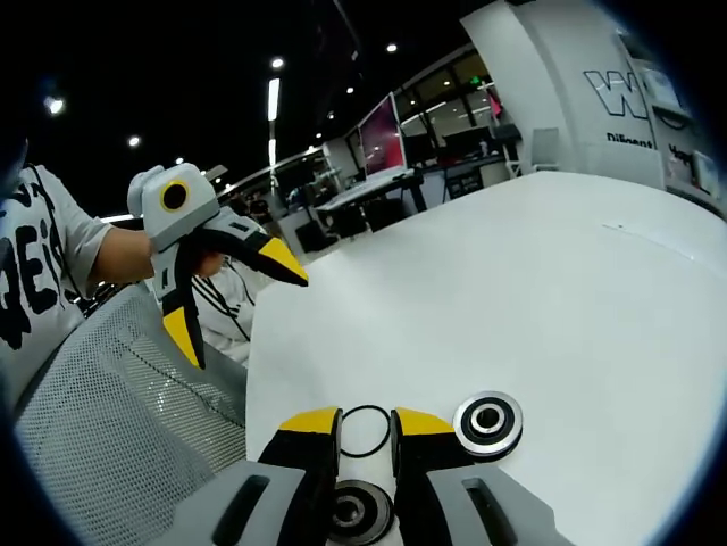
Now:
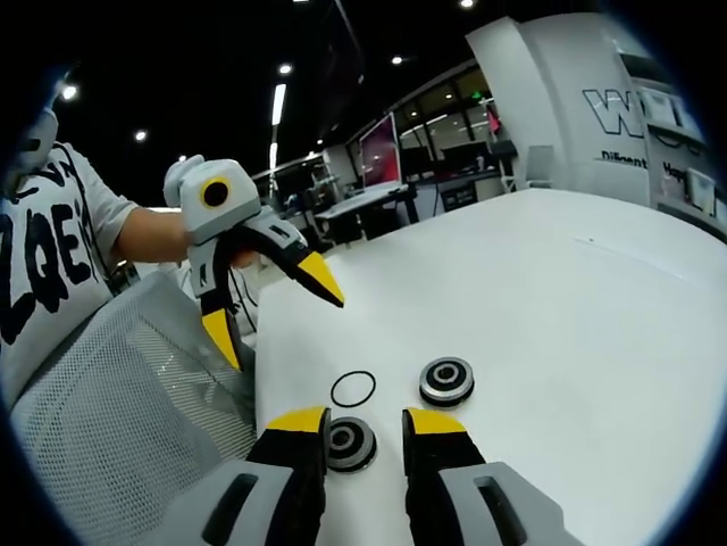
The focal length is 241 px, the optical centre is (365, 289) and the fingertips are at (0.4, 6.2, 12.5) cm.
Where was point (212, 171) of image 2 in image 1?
[171, 174]
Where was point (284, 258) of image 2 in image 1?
[245, 248]
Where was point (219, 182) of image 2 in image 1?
[177, 184]
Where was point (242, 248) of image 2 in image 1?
[206, 252]
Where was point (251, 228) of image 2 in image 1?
[212, 228]
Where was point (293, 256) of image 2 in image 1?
[253, 244]
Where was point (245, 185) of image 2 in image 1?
[203, 186]
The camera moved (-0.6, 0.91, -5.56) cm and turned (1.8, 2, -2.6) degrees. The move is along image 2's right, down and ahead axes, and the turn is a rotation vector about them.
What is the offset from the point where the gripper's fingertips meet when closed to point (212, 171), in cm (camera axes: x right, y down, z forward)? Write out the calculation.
In image 1: (171, 174)
Lens distortion: too large to triangulate
Estimated depth ≈ 15.7 cm
Right of the camera ≈ -13.1 cm
Down from the camera ≈ -10.1 cm
Offset = (right, down, depth) − fingertips = (-13.1, -10.1, 15.7) − (0.4, 6.2, 12.5) = (-13.5, -16.3, 3.2) cm
Between the fingers? no
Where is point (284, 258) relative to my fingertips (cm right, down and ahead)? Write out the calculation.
In image 1: (245, 248)
Lens distortion: small
Without the rotation = (245, 248) rotated by (-1.8, -2, 2.6) degrees = (237, 249)
Parallax in x = 237 − 284 = -47 px
Pixels from centre = 237 − 365 = -128 px
Depth = (focal length × move right − pixels from centre × move ahead) ÷ parallax = (241 × (-0.6) − (-128) × (-5.56)) ÷ (-47) = (-144.6 − 711.68) ÷ (-47) = -856.28 ÷ (-47) = 18.2 cm
Right of the camera ≈ -6.4 cm
Down from the camera ≈ -2.4 cm
Offset = (right, down, depth) − fingertips = (-6.4, -2.4, 18.2) − (0.4, 6.2, 12.5) = (-6.8, -8.6, 5.7) cm
Between the fingers? no
